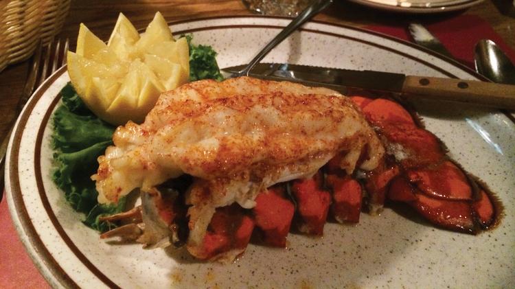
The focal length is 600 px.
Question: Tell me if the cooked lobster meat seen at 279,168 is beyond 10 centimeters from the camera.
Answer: Yes.

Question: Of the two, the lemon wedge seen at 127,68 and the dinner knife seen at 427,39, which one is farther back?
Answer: dinner knife

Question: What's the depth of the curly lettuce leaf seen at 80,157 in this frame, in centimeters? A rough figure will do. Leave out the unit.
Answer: 30

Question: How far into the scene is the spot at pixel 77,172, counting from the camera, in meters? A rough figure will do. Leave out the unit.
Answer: 0.30

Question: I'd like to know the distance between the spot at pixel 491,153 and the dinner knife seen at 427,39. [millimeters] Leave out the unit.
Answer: 109

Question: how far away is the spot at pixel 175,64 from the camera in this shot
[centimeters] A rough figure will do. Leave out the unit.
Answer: 33

